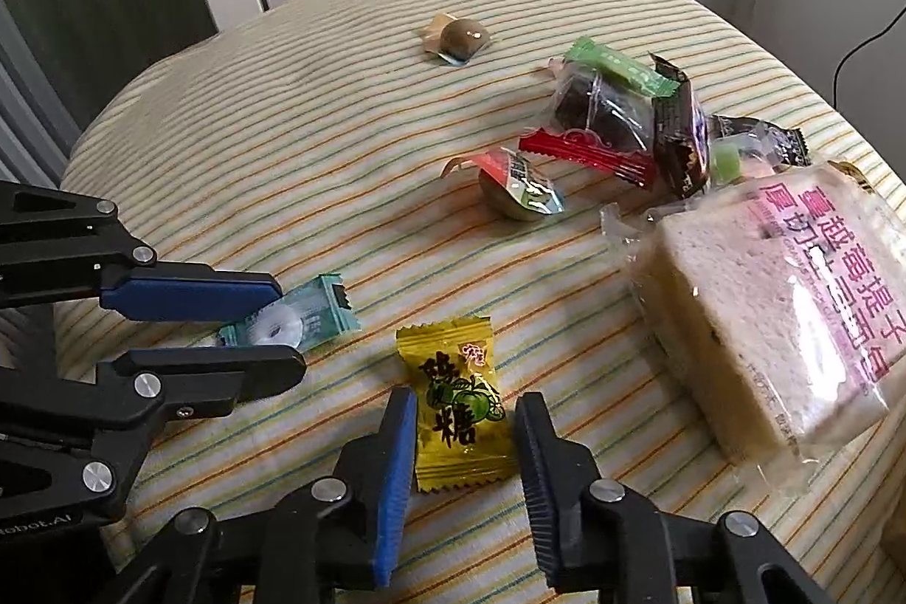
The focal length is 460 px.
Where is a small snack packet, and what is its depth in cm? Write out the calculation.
Pixel: (464, 434)
Edge pixels: (444, 321), (468, 485)
Size in pixels = √((468 − 444)² + (485 − 321)²) = 166 px
Actual size ≈ 4.6 cm
Depth = focal length × actual size ÷ size in pixels = 460 × 4.6 ÷ 166 = 12.7 cm
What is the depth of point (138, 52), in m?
0.245
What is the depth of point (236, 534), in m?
0.066
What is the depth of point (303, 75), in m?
0.217
